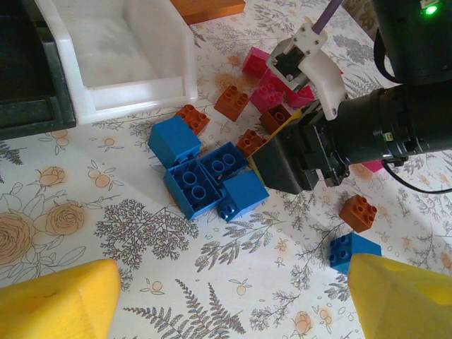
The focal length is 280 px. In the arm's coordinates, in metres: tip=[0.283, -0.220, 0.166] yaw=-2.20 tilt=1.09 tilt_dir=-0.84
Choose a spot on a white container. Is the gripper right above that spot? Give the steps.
White container: at (126, 51)
Spot straight below the gripper: (159, 318)
Gap right in the picture ≈ -0.081 m
Gap up in the picture ≈ 0.279 m
Picture right, in the arm's axes = (cos(yaw), sin(yaw)) = (cos(-2.20), sin(-2.20)) = (-0.589, -0.808)
Picture up, in the arm's axes = (-sin(yaw), cos(yaw)) = (0.808, -0.589)
Move = gap right × picture right + gap up × picture up = -0.081 × (-0.589, -0.808) + 0.279 × (0.808, -0.589) = (0.273, -0.099) m
New position = tip + move = (0.283, -0.220) + (0.273, -0.099) = (0.556, -0.319) m
Distance to move = √(0.273² + (-0.099)²) = 0.290 m
Lined up (within 0.02 m)? 0.290 ≥ 0.02, so no
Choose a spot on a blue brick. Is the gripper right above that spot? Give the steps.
Blue brick: at (173, 141)
Spot straight below the gripper: (159, 318)
Gap right in the picture ≈ -0.013 m, ignoring height (the point only appears right of the landing spot because of the viewpoint)
Gap up in the picture ≈ 0.142 m
Picture right, in the arm's axes = (cos(yaw), sin(yaw)) = (cos(-2.20), sin(-2.20)) = (-0.589, -0.808)
Picture up, in the arm's axes = (-sin(yaw), cos(yaw)) = (0.808, -0.589)
Move = gap right × picture right + gap up × picture up = -0.013 × (-0.589, -0.808) + 0.142 × (0.808, -0.589) = (0.122, -0.073) m
New position = tip + move = (0.283, -0.220) + (0.122, -0.073) = (0.405, -0.293) m
Distance to move = √(0.122² + (-0.073)²) = 0.142 m
Lined up (within 0.02 m)? 0.142 ≥ 0.02, so no
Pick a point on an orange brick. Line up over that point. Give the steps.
Orange brick: at (358, 213)
Spot straight below the gripper: (159, 318)
Gap right in the picture ≈ 0.209 m
Gap up in the picture ≈ 0.112 m
Picture right, in the arm's axes = (cos(yaw), sin(yaw)) = (cos(-2.20), sin(-2.20)) = (-0.589, -0.808)
Picture up, in the arm's axes = (-sin(yaw), cos(yaw)) = (0.808, -0.589)
Move = gap right × picture right + gap up × picture up = 0.209 × (-0.589, -0.808) + 0.112 × (0.808, -0.589) = (-0.033, -0.235) m
New position = tip + move = (0.283, -0.220) + (-0.033, -0.235) = (0.250, -0.455) m
Distance to move = √((-0.033)² + (-0.235)²) = 0.237 m
Lined up to begin with (within 0.02 m)? 0.237 ≥ 0.02, so no
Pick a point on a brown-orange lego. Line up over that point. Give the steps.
Brown-orange lego: at (196, 120)
Spot straight below the gripper: (159, 318)
Gap right in the picture ≈ 0.010 m
Gap up in the picture ≈ 0.187 m
Picture right, in the arm's axes = (cos(yaw), sin(yaw)) = (cos(-2.20), sin(-2.20)) = (-0.589, -0.808)
Picture up, in the arm's axes = (-sin(yaw), cos(yaw)) = (0.808, -0.589)
Move = gap right × picture right + gap up × picture up = 0.010 × (-0.589, -0.808) + 0.187 × (0.808, -0.589) = (0.145, -0.118) m
New position = tip + move = (0.283, -0.220) + (0.145, -0.118) = (0.428, -0.338) m
Distance to move = √(0.145² + (-0.118)²) = 0.187 m
Lined up to begin with (within 0.02 m)? 0.187 ≥ 0.02, so no
